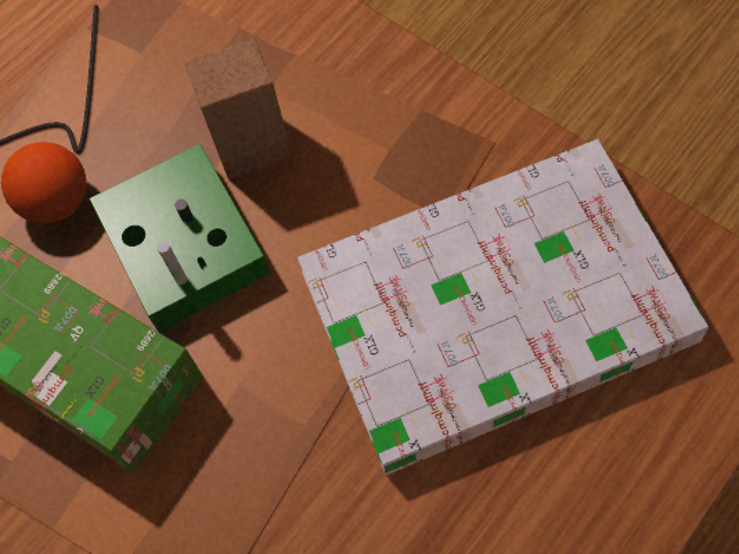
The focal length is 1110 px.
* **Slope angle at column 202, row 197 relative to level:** 0°
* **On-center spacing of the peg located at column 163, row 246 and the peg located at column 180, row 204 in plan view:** 5.1cm
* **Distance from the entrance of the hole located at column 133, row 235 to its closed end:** 1.6cm
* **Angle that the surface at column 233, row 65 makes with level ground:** 0°
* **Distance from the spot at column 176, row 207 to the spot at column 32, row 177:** 11.0cm
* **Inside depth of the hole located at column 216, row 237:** 1.6cm
